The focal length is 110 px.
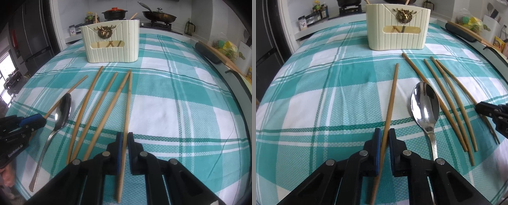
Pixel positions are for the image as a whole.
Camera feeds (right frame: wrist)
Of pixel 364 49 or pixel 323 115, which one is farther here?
pixel 364 49

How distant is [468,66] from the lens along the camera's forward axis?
23.4cm

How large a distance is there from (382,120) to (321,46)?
14.04 inches

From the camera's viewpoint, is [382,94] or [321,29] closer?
[382,94]

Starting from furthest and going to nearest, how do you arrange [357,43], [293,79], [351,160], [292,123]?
[357,43], [293,79], [292,123], [351,160]

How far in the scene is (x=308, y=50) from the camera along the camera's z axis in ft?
1.029

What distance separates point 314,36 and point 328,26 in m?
0.125

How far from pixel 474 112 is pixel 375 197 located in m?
0.195

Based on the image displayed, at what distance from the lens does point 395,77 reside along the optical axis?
0.183 meters

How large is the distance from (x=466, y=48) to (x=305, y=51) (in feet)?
2.214

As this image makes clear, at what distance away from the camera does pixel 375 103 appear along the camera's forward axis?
0.152 m

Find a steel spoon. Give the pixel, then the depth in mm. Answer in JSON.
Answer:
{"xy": [425, 103], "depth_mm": 130}

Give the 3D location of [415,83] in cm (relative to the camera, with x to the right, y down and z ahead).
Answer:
(5.7, -3.2, 17.6)

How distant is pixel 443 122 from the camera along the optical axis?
0.426 ft

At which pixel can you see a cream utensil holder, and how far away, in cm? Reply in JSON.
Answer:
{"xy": [397, 26], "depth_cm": 20.7}

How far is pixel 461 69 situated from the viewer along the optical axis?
0.218 meters

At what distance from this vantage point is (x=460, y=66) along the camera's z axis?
0.737 feet

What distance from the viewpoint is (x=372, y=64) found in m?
0.214

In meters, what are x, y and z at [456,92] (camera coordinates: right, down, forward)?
(0.134, -0.018, 0.162)
